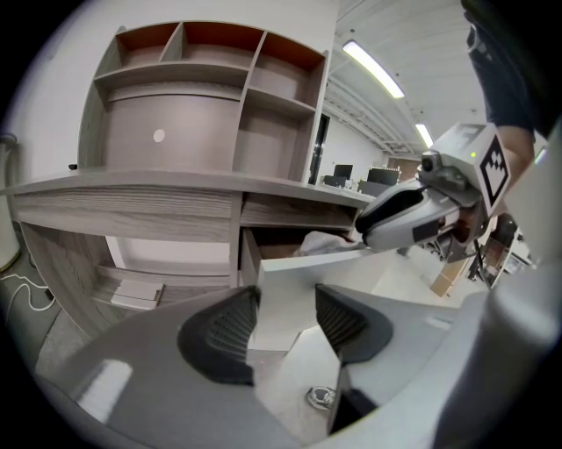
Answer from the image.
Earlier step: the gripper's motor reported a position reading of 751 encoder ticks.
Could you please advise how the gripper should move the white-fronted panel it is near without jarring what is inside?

Slowly and in a straight line.

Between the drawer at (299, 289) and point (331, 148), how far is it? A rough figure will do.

13 feet.

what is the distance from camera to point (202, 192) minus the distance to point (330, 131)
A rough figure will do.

-10 feet.

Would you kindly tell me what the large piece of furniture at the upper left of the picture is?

It is a wood-grain desk with a shelving hutch on top.

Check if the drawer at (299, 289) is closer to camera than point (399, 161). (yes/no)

Yes.

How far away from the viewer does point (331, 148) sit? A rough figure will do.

11 feet.

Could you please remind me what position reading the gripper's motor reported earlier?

751 encoder ticks.

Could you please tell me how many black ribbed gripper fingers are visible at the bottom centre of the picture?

Two.

